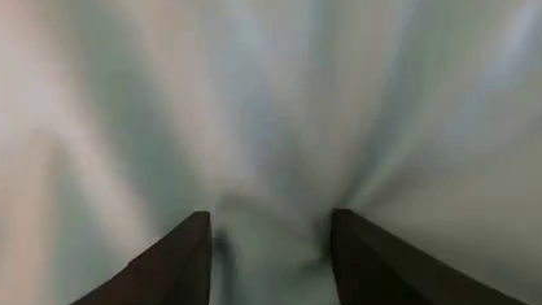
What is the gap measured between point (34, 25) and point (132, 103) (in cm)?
3.9

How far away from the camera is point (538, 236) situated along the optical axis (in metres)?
0.107

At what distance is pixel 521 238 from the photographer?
0.108 meters

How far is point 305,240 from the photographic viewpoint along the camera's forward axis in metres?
0.112

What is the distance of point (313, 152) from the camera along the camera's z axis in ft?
0.370

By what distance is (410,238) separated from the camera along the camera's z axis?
0.374ft

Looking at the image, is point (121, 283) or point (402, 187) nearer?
point (121, 283)

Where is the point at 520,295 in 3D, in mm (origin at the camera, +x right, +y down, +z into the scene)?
(61, 35, 107)

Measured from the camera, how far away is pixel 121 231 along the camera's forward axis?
0.119 meters

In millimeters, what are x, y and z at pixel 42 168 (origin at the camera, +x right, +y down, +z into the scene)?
(-68, 5, 119)

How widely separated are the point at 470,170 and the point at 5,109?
0.440 feet

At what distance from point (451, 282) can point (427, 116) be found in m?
0.053

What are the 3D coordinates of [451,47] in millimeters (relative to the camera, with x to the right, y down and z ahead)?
(46, -27, 111)

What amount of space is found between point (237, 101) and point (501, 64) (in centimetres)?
6.7

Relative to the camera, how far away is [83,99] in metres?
0.117

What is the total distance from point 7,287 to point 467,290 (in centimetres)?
12.8

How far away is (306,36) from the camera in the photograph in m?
0.113

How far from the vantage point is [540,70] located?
0.355 ft

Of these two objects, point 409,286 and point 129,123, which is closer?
point 409,286

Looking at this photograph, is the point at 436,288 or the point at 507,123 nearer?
the point at 436,288
